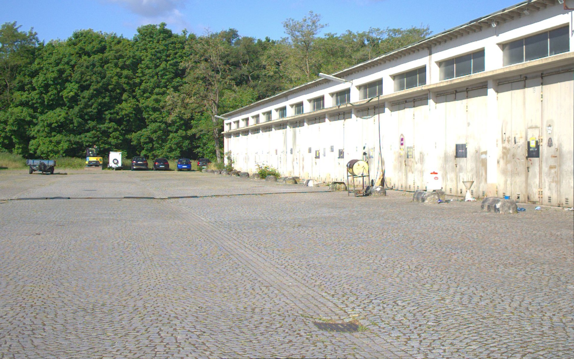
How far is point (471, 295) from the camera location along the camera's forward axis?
448 inches

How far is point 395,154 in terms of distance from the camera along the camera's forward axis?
4350 centimetres

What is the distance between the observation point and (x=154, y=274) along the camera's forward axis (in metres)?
13.3

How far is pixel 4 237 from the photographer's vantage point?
1918cm

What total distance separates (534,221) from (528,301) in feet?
37.9

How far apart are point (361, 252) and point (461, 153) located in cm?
2006

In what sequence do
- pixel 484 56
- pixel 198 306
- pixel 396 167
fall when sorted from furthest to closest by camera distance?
pixel 396 167 > pixel 484 56 > pixel 198 306

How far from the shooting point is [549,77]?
92.9 ft

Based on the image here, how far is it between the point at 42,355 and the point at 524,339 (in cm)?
401

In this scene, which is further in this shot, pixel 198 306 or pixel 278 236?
pixel 278 236

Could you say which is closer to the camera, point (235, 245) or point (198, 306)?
point (198, 306)

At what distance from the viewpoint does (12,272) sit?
526 inches

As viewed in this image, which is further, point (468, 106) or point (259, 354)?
point (468, 106)

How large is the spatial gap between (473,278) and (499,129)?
19597mm

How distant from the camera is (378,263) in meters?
14.8

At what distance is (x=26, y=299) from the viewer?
10746 millimetres

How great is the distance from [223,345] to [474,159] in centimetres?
2691

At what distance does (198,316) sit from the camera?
9811 millimetres

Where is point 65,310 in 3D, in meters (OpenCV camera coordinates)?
(-2.17, 1.31, 10.11)

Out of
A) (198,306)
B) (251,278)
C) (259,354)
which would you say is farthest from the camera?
(251,278)

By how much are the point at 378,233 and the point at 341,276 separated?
6392mm

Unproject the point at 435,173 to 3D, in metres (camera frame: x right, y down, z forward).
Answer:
(5.66, -0.09, 38.53)

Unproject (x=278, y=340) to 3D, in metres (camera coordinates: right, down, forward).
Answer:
(-0.06, 1.37, 8.64)
